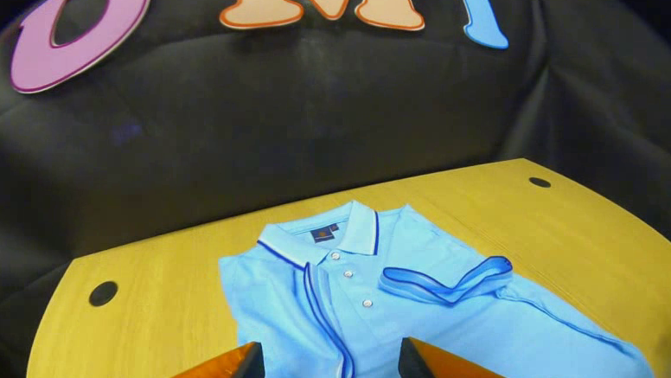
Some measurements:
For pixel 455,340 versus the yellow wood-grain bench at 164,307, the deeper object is the yellow wood-grain bench at 164,307.
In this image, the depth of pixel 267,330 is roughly 0.197 m.
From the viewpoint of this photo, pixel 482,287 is 0.217 m away.
